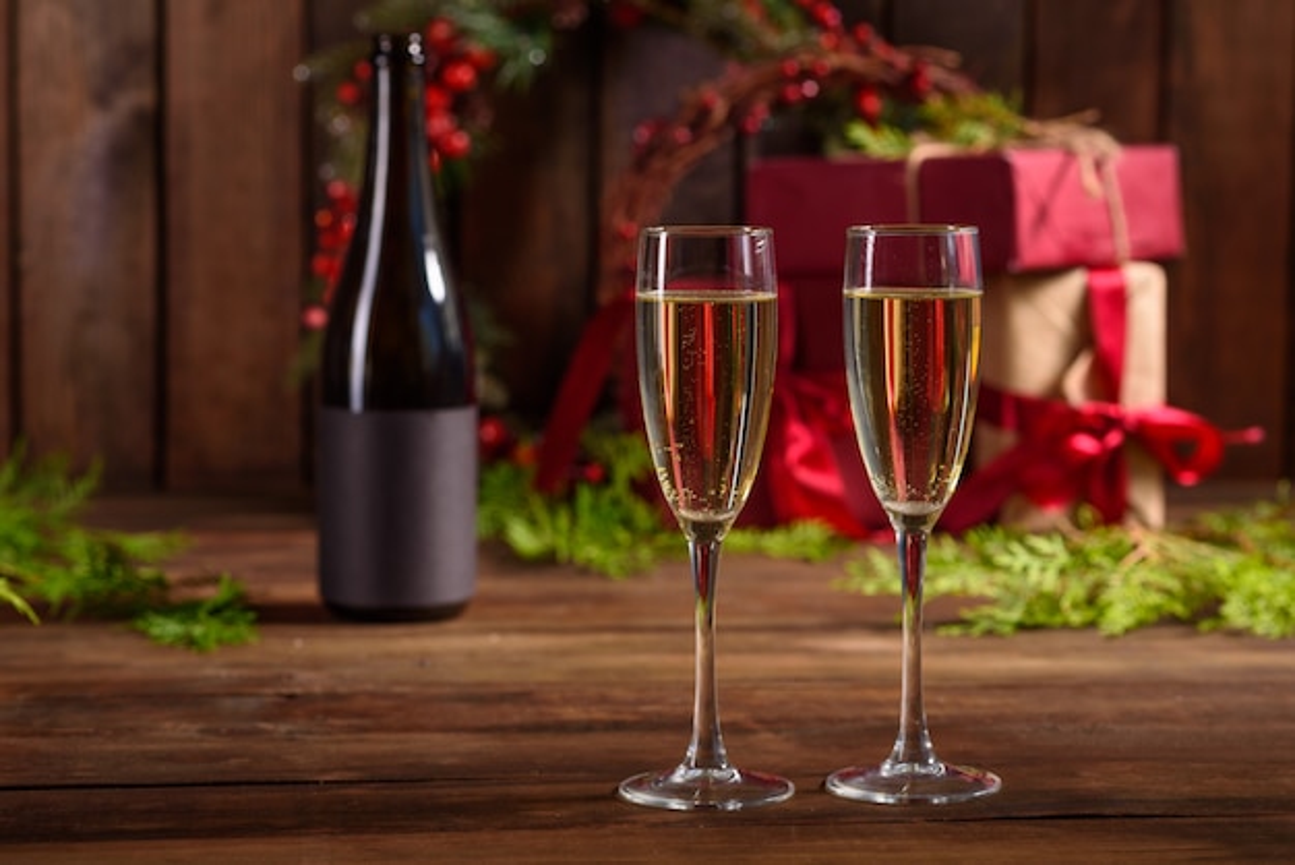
the champagne flute seen at (706,454) distance to camera: 3.8 ft
the red gift box seen at (979,195) distance to camera: 5.4 ft
distance from the champagne flute seen at (706,454) to the dark green wine bottle seen at (396,383): 1.1 ft
